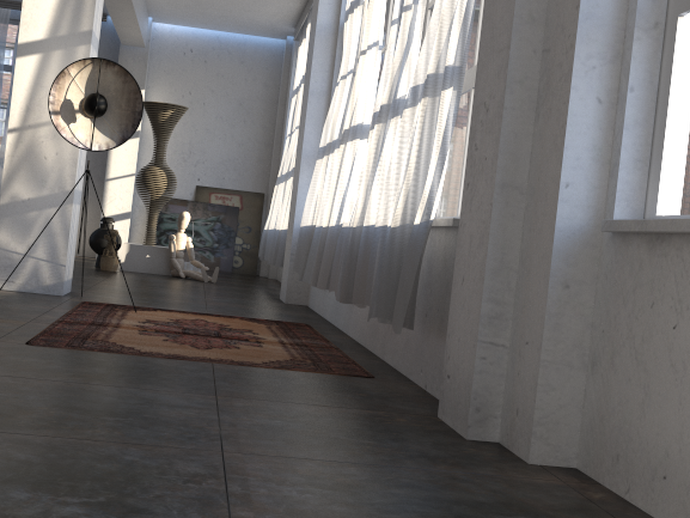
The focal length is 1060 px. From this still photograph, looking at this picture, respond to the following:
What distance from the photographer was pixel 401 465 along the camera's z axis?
3401 mm

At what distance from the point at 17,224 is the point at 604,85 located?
6.13 meters

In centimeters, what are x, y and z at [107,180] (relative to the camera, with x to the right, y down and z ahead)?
(-386, -128, 1707)

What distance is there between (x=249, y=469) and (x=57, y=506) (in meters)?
0.74

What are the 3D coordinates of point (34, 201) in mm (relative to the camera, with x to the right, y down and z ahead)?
(-2557, -472, 8649)

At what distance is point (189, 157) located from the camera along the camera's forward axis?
57.8 ft

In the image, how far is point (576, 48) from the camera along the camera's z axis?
3.67 meters

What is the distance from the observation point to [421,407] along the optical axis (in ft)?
15.5

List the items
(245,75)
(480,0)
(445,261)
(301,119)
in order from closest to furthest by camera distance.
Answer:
(445,261), (480,0), (301,119), (245,75)

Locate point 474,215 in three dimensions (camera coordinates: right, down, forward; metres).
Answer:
(0.52, -0.17, 4.28)

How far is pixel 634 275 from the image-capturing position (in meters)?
3.40

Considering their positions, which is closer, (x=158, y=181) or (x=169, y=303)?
(x=169, y=303)

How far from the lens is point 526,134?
404cm

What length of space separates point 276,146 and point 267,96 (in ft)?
3.13

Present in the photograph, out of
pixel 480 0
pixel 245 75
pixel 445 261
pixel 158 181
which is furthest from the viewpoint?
pixel 245 75

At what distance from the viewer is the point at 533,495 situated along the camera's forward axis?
319 centimetres

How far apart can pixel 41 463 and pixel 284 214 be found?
10.3m

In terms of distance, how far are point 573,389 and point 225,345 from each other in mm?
3029

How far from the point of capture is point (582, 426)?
12.1 feet

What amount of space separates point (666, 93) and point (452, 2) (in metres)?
2.06

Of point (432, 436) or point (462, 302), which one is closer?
point (432, 436)

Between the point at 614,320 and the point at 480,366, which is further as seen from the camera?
the point at 480,366

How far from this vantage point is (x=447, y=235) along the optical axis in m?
5.22
